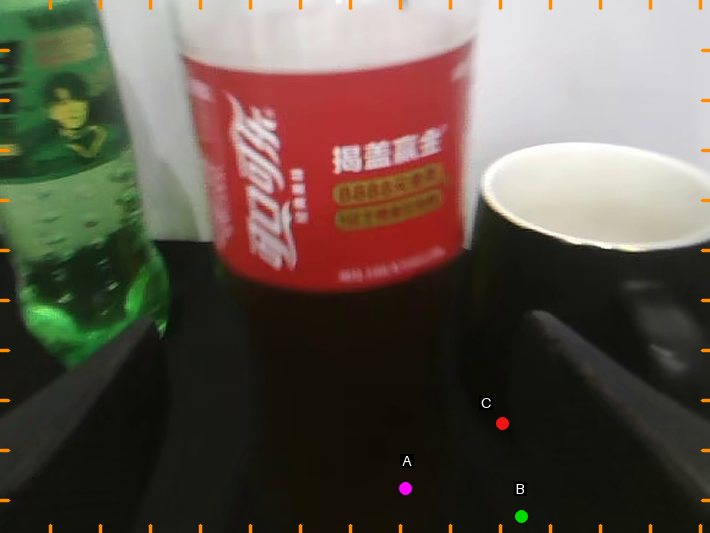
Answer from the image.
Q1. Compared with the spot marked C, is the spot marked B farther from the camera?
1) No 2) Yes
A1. 1)

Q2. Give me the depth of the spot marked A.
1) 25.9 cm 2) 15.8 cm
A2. 1)

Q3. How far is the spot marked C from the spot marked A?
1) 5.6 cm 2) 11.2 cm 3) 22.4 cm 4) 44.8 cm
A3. 1)

